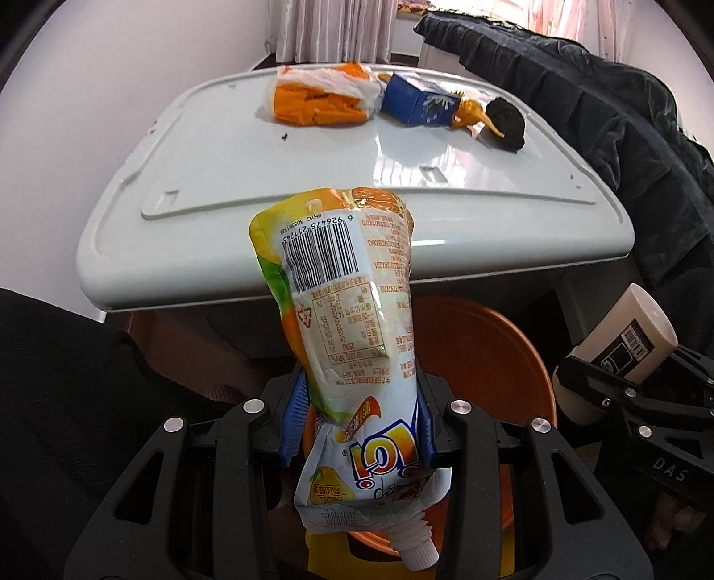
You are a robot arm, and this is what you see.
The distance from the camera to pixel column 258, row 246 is 98 mm.
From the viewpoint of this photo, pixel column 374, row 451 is 79 mm away.
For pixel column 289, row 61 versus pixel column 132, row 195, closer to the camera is pixel column 132, row 195.
